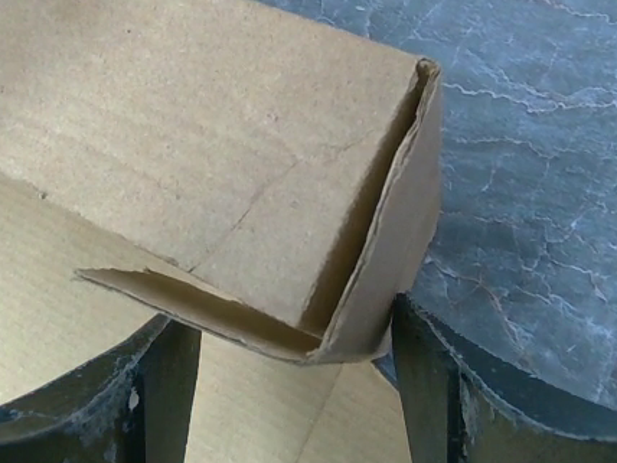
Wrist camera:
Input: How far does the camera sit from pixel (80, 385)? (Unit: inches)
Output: ~3.5in.
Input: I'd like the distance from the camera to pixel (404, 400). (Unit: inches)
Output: ~5.3in.
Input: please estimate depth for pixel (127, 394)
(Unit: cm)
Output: ~8.7cm.
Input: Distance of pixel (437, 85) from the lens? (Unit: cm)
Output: ~9.4cm.
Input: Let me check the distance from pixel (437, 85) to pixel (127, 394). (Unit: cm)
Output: ~7.1cm.
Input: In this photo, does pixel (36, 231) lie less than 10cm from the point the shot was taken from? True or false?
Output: False.
